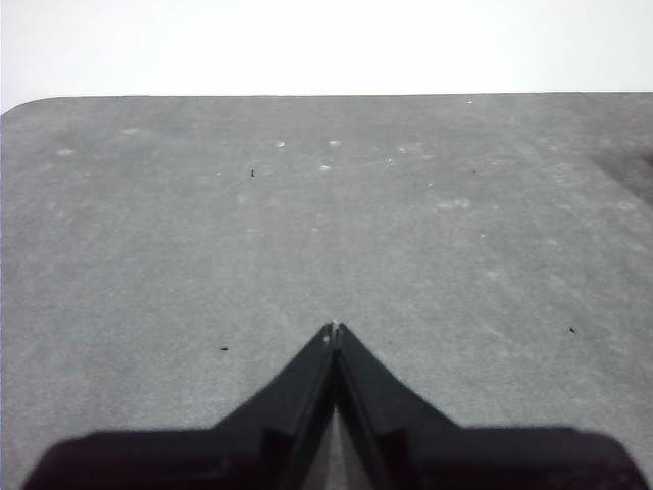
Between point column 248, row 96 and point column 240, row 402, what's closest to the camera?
Point column 240, row 402

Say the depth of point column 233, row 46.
652 mm

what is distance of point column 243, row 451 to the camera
54 mm

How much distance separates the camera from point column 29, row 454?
222 mm

